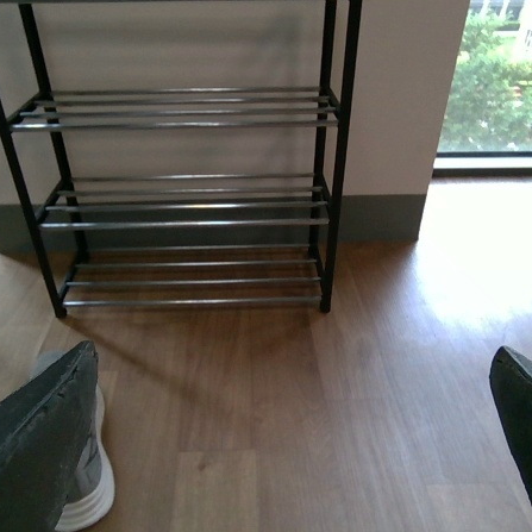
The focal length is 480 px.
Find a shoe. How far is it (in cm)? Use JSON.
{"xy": [91, 496], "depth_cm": 54.6}
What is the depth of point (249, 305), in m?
0.886
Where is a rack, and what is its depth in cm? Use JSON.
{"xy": [225, 251], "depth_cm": 105.0}
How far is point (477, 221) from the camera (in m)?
1.159
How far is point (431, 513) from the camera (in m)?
0.571
